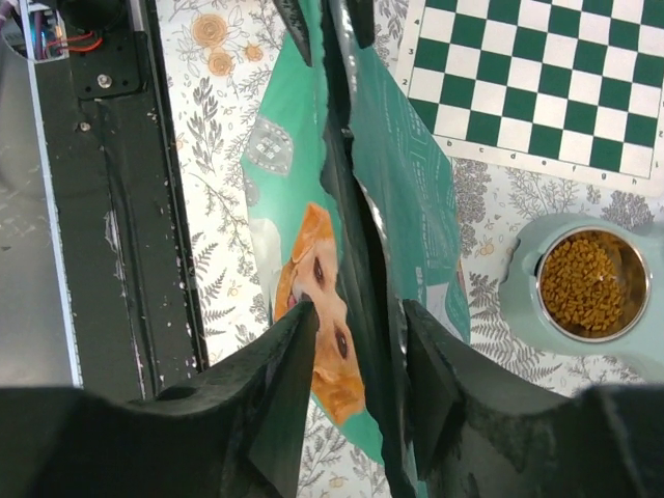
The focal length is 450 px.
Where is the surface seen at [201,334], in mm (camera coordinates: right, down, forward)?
(-140, 93, 495)

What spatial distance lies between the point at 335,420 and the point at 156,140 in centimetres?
39.8

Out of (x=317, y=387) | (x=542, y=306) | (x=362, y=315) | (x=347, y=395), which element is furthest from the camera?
(x=542, y=306)

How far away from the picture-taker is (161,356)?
0.489 metres

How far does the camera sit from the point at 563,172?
1.641 ft

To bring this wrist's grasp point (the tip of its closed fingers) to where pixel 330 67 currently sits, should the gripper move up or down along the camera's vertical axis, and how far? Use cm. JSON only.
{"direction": "up", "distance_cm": 7.6}

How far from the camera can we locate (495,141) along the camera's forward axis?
1.651ft

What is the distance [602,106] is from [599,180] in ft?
0.290

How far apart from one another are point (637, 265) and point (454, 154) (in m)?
0.225

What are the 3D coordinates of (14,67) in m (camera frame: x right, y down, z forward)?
(-0.350, -0.200, 0.516)

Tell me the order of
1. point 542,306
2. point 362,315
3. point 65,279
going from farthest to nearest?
point 65,279, point 542,306, point 362,315

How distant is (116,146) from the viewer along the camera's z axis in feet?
1.661

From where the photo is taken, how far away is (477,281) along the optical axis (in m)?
0.493

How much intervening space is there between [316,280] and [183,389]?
0.152 m

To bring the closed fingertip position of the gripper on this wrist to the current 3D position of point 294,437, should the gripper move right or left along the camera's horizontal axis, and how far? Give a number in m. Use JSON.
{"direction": "left", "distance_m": 0.018}

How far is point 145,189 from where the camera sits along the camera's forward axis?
0.503m

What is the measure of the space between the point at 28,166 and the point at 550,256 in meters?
0.573

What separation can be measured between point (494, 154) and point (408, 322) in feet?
1.384

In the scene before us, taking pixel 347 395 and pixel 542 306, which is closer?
pixel 347 395

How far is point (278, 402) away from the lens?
3.46 inches

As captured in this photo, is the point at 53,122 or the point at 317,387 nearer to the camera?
the point at 317,387

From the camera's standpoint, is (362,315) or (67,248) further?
(67,248)

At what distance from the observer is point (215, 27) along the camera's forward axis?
0.518 metres

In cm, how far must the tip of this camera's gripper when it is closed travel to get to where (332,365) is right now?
8.8

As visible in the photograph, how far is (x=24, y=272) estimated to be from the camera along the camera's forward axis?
496mm

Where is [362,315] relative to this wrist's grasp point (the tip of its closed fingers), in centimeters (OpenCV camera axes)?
(0.0, 0.0, -1.7)

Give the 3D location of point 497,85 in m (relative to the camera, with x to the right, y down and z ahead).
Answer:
(0.192, -0.189, 0.509)
